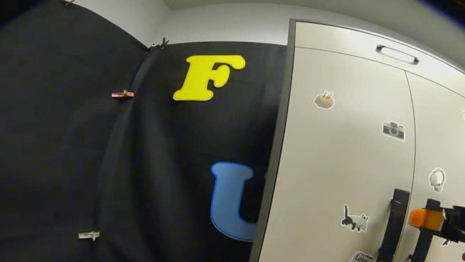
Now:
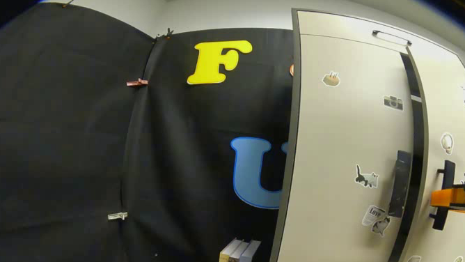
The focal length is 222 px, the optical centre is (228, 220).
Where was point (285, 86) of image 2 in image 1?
[273, 106]
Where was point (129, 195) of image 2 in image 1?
[103, 214]
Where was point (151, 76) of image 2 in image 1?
[138, 89]
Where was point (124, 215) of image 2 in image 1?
[96, 235]
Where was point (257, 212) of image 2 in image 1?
[232, 246]
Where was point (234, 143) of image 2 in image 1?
[215, 168]
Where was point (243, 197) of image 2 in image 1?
[219, 227]
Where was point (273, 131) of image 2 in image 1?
[257, 158]
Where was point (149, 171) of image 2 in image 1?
[124, 191]
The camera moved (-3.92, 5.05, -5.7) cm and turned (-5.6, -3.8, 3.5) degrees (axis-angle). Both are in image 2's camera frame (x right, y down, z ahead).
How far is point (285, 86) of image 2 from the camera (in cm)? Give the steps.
In image 1: (273, 106)
Lens distortion: too large to triangulate
Estimated depth ≈ 77.9 cm
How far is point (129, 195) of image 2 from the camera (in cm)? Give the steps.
In image 1: (103, 214)
Lens distortion: too large to triangulate
Estimated depth ≈ 94.6 cm
